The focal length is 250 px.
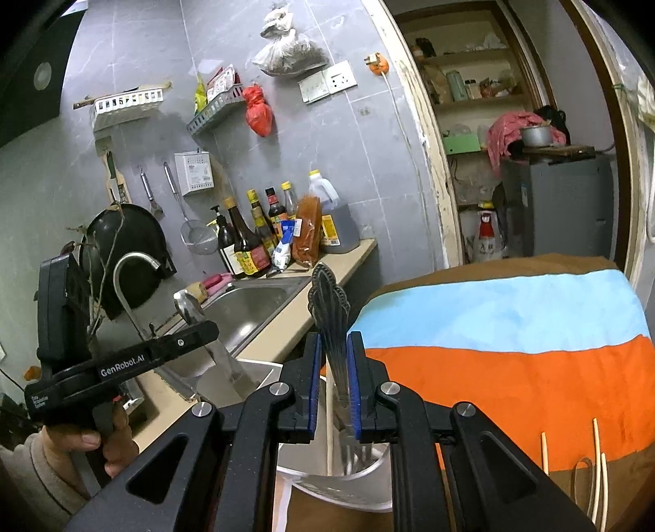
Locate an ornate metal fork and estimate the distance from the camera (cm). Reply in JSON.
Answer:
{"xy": [329, 315], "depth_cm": 12.0}

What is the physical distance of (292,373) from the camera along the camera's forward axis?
0.299 ft

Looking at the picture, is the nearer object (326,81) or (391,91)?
(391,91)

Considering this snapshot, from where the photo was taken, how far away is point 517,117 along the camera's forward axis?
0.979 m

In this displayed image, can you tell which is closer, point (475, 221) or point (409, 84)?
point (409, 84)

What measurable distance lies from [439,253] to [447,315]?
1.369 ft

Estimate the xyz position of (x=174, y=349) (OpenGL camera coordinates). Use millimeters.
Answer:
(-113, -54, -153)

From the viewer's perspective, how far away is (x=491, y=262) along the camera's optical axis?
39.0 cm

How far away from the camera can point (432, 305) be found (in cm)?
36.4

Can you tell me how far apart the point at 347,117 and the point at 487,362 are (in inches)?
26.46

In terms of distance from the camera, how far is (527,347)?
0.233 meters

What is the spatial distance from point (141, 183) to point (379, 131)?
758mm

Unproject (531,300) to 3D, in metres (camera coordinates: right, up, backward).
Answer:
(0.298, -0.037, -0.280)

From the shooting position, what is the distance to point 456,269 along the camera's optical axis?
1.407 feet

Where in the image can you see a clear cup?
[368,462]

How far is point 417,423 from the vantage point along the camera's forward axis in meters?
0.062

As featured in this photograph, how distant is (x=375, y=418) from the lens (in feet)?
0.231

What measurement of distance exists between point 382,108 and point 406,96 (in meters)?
0.075

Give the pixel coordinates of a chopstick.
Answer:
(328,426)

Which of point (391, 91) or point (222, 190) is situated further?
point (222, 190)
